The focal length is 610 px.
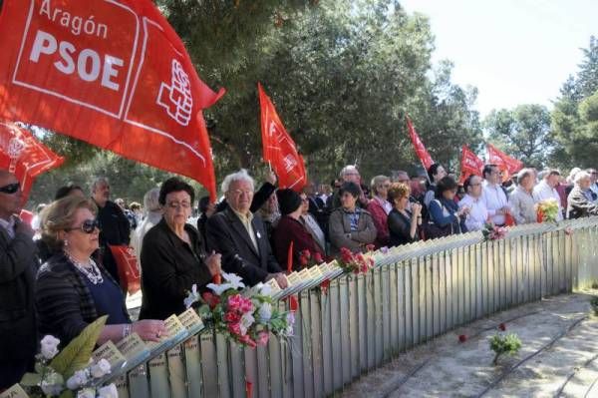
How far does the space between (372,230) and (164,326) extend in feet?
13.7

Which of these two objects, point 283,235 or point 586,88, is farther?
point 586,88

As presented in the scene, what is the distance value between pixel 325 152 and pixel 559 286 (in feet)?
41.8

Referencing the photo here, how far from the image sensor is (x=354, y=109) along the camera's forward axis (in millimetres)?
18938

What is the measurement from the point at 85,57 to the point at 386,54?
1738 centimetres

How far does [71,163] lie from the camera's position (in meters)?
9.67

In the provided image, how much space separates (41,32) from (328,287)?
3.23 meters

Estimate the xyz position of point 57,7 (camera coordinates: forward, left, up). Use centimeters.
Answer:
(298, 119, 94)

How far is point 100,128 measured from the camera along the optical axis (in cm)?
304

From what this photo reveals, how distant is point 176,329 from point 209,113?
12394 millimetres

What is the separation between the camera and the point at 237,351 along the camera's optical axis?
161 inches

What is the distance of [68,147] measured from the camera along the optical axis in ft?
30.6

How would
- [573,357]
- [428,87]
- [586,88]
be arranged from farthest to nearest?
[586,88]
[428,87]
[573,357]

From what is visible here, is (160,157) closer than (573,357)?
Yes

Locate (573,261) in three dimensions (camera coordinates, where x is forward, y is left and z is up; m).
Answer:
(10.18, -4.62, -1.06)

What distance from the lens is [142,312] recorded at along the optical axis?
414 cm

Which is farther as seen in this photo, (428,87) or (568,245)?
(428,87)

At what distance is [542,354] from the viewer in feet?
21.6

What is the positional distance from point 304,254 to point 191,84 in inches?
88.3

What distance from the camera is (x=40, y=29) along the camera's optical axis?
292cm

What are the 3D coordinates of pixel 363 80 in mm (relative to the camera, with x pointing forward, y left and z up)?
(18875, -2004, 3697)

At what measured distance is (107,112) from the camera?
3.08m

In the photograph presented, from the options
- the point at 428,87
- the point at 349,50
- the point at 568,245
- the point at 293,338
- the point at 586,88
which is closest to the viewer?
the point at 293,338
